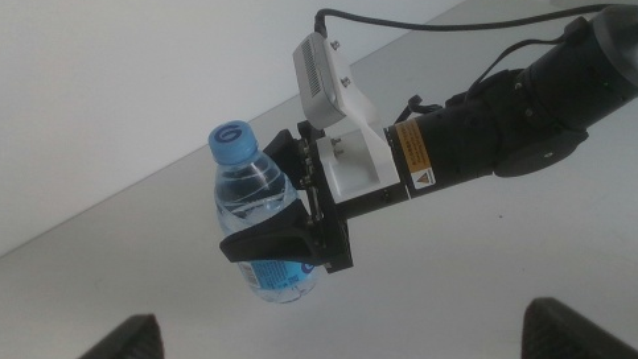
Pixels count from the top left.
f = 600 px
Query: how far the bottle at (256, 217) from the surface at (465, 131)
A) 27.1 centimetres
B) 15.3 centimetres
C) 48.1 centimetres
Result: B)
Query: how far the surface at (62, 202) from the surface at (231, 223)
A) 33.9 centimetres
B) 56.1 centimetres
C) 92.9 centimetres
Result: A)
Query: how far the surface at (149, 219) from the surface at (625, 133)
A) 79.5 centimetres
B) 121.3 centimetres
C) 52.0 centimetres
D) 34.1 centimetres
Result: C)
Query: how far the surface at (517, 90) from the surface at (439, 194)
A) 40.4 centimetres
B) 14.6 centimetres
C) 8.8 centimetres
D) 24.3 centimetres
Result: D)
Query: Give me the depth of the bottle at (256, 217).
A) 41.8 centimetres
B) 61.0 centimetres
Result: A)
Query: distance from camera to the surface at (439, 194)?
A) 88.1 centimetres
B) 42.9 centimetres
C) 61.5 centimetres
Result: C)
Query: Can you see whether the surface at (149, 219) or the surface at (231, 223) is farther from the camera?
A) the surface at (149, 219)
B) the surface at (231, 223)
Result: A)
